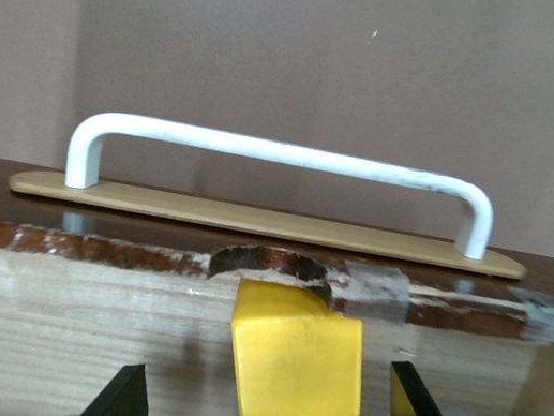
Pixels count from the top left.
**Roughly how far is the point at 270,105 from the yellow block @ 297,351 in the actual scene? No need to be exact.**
19 cm

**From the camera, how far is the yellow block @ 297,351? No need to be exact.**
15 cm

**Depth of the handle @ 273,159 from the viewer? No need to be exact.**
16 cm

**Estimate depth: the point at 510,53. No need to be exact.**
28 cm

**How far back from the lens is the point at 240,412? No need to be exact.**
15 cm

